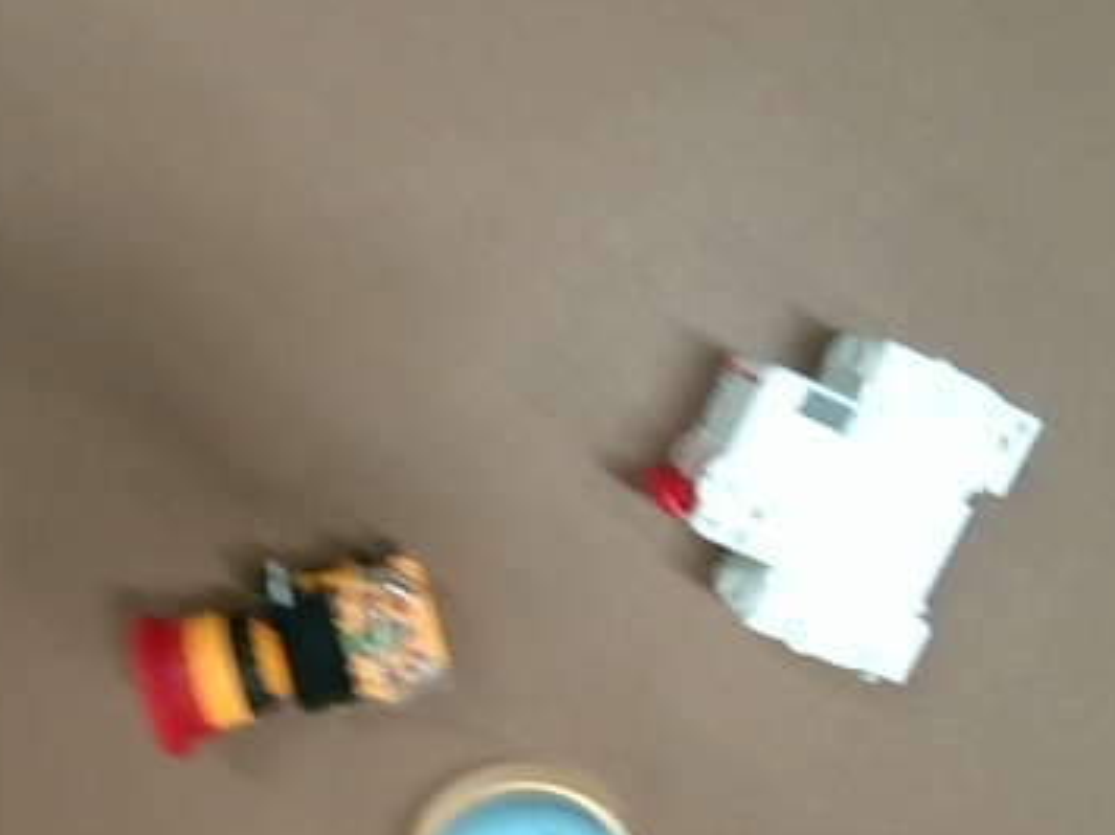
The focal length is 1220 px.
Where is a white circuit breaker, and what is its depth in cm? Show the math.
Position in the image: (840, 481)
Opposite edges: (751, 627), (903, 345)
Span in pixels = sqrt((903 - 751)**2 + (627 - 345)**2) = 320 px
Physical span ~ 7.6 cm
Distance = focal length * physical span / span in pixels = 1220 * 7.6 / 320 = 29.0 cm
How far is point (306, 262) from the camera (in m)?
0.317
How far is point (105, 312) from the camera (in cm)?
31.9
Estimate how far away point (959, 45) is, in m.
0.306
